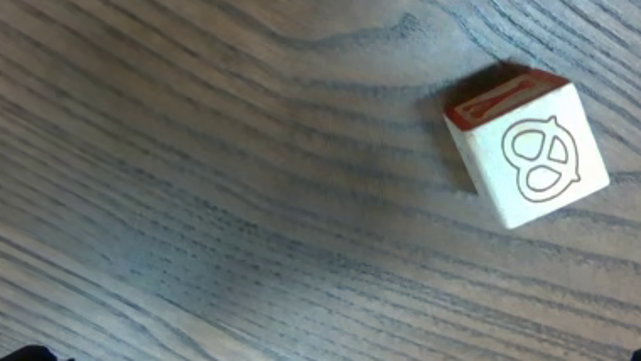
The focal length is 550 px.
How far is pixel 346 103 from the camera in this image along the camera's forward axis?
168 millimetres

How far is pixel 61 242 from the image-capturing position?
7.22 inches

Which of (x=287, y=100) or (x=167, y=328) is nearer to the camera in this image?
(x=287, y=100)

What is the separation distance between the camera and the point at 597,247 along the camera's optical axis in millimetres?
180

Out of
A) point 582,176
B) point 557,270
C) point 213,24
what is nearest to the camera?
point 582,176

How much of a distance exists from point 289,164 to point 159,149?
41 millimetres

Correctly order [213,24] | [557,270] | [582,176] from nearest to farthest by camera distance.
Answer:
[582,176], [213,24], [557,270]

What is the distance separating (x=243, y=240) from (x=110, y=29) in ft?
0.252

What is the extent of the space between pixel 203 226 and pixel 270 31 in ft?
0.219

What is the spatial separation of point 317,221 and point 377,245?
0.070 feet

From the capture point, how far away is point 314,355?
19.5cm

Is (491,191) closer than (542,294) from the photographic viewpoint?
Yes

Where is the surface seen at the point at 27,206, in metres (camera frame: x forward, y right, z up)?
(0.180, -0.096, -0.009)

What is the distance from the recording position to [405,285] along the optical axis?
186 millimetres

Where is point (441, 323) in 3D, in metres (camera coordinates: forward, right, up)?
(0.190, 0.042, -0.050)

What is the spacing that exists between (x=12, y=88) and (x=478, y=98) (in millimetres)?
142

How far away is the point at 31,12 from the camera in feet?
0.531

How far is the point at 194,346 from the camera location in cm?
19.5

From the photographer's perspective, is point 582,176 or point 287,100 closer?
point 582,176

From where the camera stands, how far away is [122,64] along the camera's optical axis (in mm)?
166

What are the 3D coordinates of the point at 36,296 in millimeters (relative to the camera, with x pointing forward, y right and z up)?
(190, -98, -40)

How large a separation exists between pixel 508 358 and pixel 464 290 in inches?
1.28

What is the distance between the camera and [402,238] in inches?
7.12
